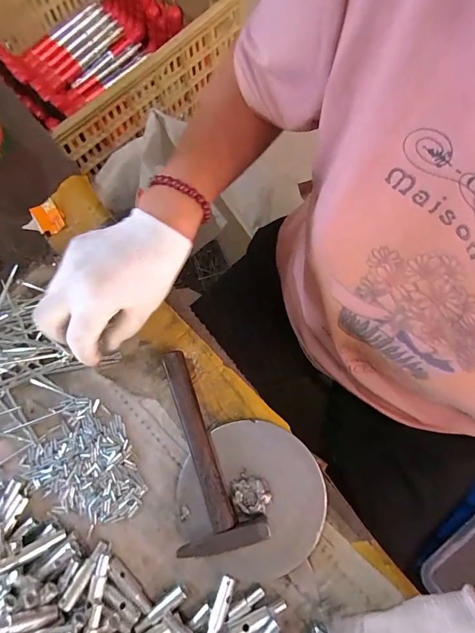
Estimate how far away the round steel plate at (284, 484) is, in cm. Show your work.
Edge pixels: (251, 419), (251, 582)
True span across the view ≈ 14.2 cm
Span in the image = 582 - 419 = 163 px
Focal length ≈ 360 px
Depth = focal length × true span / span in the image = 360 × 14.2 / 163 = 31.4 cm
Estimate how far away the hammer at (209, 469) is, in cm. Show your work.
Edge pixels: (181, 352), (197, 557)
True span across the view ≈ 18.5 cm
Span in the image = √((197 - 181)² + (557 - 352)²) = 206 px
Depth = focal length × true span / span in the image = 360 × 18.5 / 206 = 32.3 cm
